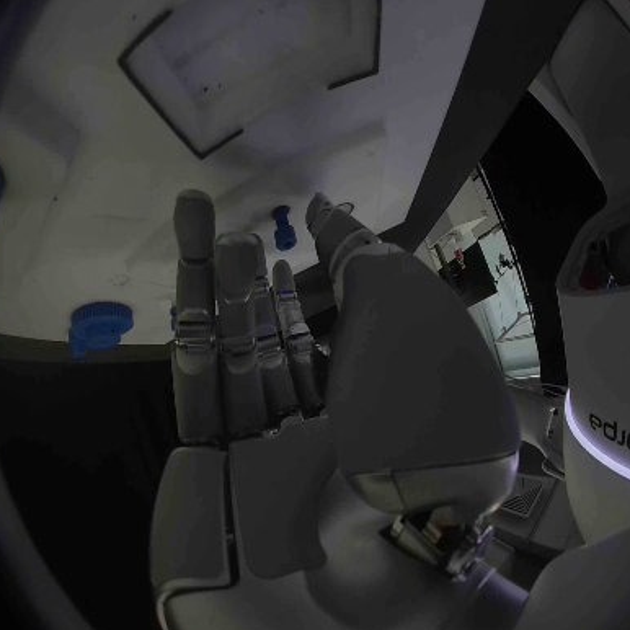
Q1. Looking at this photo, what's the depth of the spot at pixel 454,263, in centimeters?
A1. 150.6

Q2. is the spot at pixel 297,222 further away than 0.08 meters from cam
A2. yes

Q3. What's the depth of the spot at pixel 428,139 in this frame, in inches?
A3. 4.7

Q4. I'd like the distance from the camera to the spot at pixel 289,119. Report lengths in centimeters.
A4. 7.9

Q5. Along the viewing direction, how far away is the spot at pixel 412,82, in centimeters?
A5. 7.4

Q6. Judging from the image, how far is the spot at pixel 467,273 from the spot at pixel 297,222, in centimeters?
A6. 178.6

